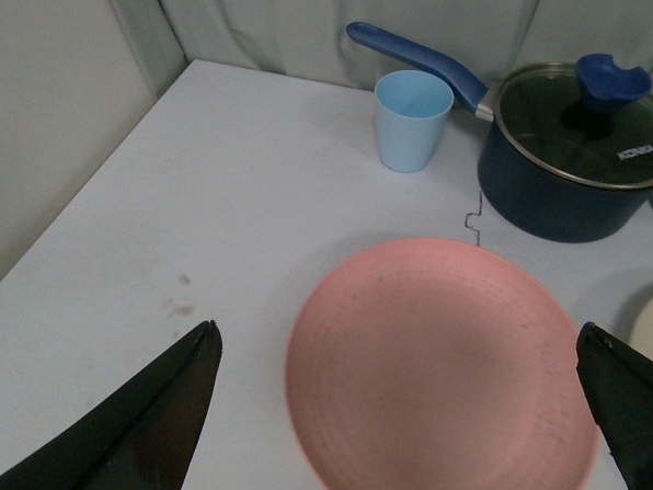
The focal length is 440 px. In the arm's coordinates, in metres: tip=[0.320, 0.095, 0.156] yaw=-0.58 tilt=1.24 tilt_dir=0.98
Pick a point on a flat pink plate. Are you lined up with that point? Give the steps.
Flat pink plate: at (438, 371)
Going straight down, the gripper lands: below the picture
Error right in the picture ~ 0.072 m
Error up in the picture ~ 0.093 m
Picture right, in the arm's axes = (cos(yaw), sin(yaw)) = (cos(-0.58), sin(-0.58)) = (0.836, -0.548)
Picture up, in the arm's axes = (-sin(yaw), cos(yaw)) = (0.548, 0.836)
Move = error right * picture right + error up * picture up = 0.072 * (0.836, -0.548) + 0.093 * (0.548, 0.836) = (0.111, 0.038) m
New position = tip + move = (0.320, 0.095) + (0.111, 0.038) = (0.431, 0.133) m
Length of the move = sqrt(0.111**2 + 0.038**2) = 0.117 m
Lined up (within 0.02 m)? 0.117 >= 0.02, so no
